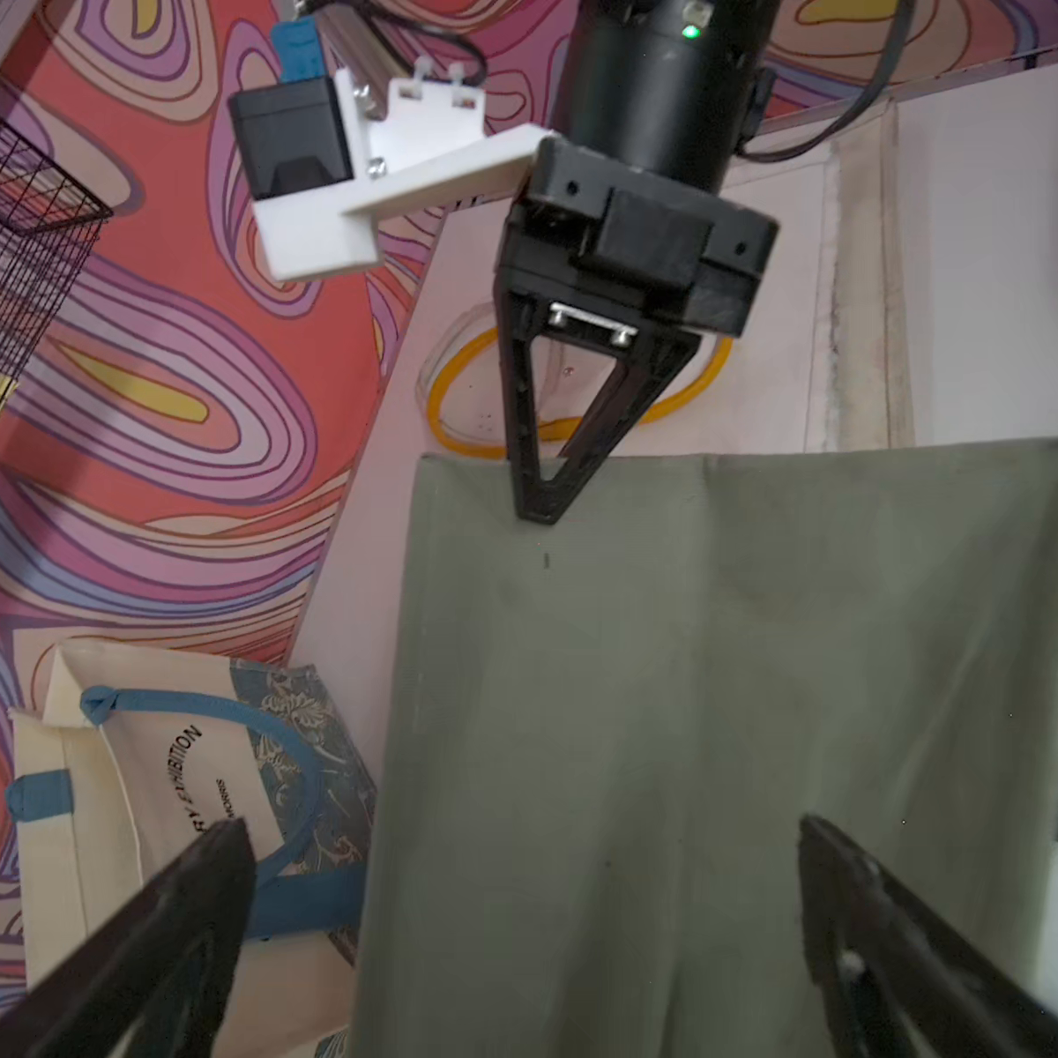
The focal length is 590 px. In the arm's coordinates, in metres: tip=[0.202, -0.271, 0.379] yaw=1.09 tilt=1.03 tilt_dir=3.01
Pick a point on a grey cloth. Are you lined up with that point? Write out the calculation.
Grey cloth: pixel (674, 633)
Spot straight below the gripper: (801, 845)
Error right in the image ≈ 0.001 m
Error up in the image ≈ 0.064 m
Image right, in the arm's axes = (cos(yaw), sin(yaw)) = (cos(1.09), sin(1.09)) = (0.462, 0.887)
Image up, in the arm's axes = (-sin(yaw), cos(yaw)) = (-0.887, 0.462)
Move = error right × image right + error up × image up = 0.001 × (0.462, 0.887) + 0.064 × (-0.887, 0.462) = (-0.056, 0.030) m
Target = tip + move = (0.202, -0.271) + (-0.056, 0.030) = (0.146, -0.241) m
Length of the move = √((-0.056)² + 0.030²) = 0.064 m
Lined up (within 0.02 m)? 0.064 ≥ 0.02, so no
